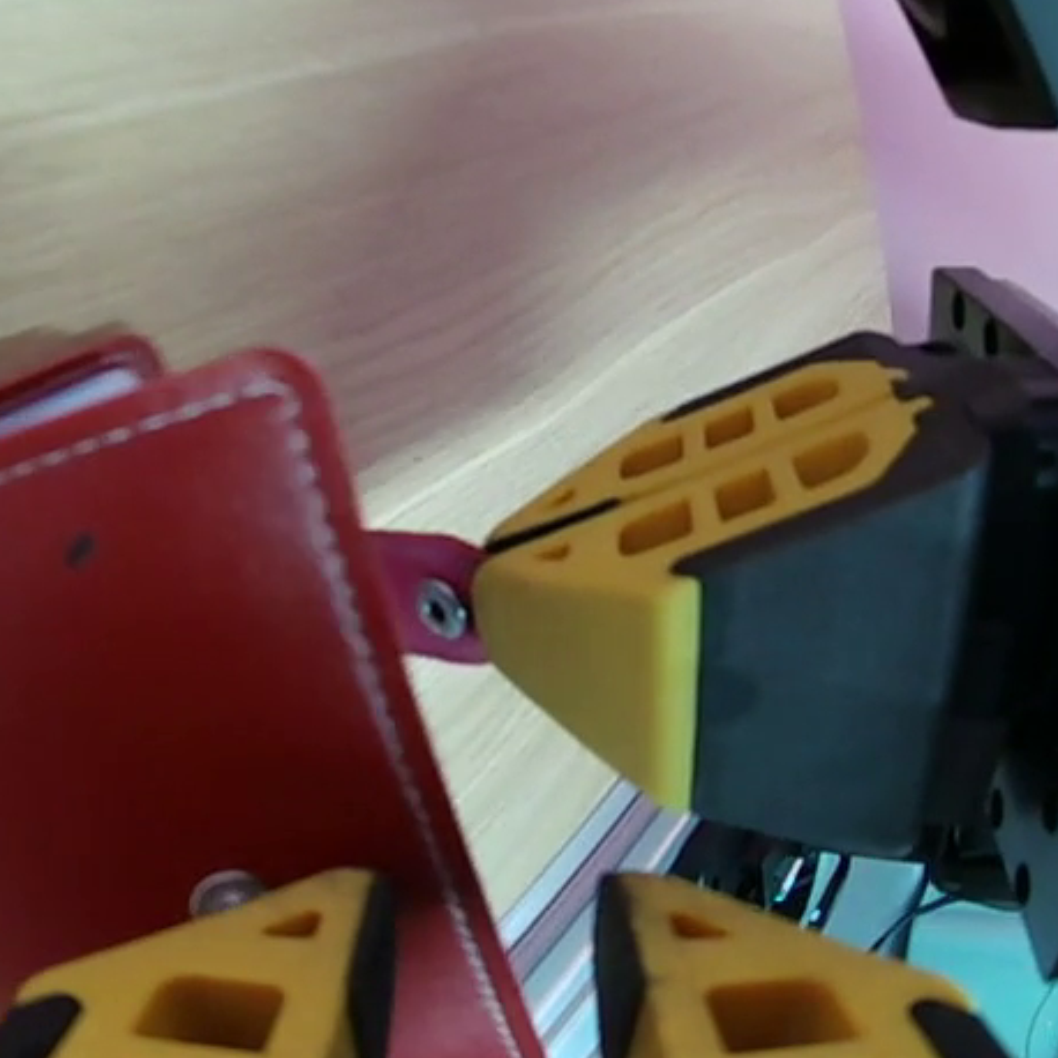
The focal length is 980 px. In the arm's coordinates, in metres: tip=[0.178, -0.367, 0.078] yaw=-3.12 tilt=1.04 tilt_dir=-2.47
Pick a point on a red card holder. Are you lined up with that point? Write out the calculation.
Red card holder: at (75, 677)
Spot straight below the gripper: (438, 892)
Error right in the picture: about -0.031 m
Error up in the picture: about 0.025 m
Picture right, in the arm's axes = (cos(yaw), sin(yaw)) = (cos(-3.12), sin(-3.12)) = (-1.000, -0.022)
Picture up, in the arm's axes = (-sin(yaw), cos(yaw)) = (0.022, -1.000)
Move = error right * picture right + error up * picture up = -0.031 * (-1.000, -0.022) + 0.025 * (0.022, -1.000) = (0.032, -0.024) m
Goal = tip + move = (0.178, -0.367) + (0.032, -0.024) = (0.210, -0.391) m
Distance to move = sqrt(0.032^2 + (-0.024)^2) = 0.040 m
Lined up (within 0.02 m)? 0.040 >= 0.02, so no
